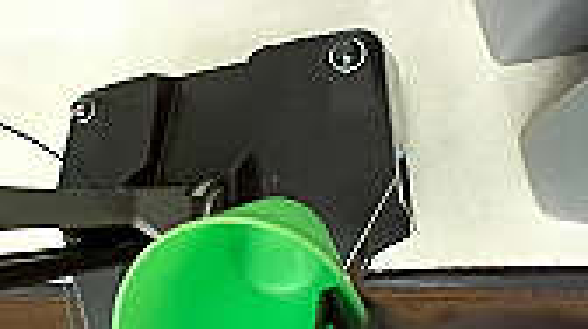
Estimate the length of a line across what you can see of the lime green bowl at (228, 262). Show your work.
Real span ≈ 8.7 cm
Edge pixels: (134, 262), (341, 262)
Span in pixels = 341 − 134 = 207 px
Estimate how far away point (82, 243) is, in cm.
35.5
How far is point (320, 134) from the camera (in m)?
0.46
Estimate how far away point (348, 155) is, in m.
0.44
